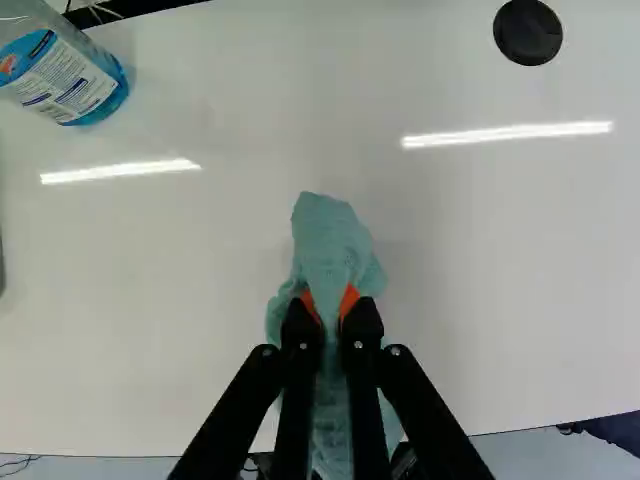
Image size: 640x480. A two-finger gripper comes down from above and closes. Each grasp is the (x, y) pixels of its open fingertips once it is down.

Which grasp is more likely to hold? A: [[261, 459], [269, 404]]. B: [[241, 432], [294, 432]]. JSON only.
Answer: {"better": "A", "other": "slips"}

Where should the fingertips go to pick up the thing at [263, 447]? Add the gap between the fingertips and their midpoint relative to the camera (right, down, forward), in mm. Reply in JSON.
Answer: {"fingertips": [[262, 454], [273, 410]], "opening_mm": 62, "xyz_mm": [-80, 239, 308]}

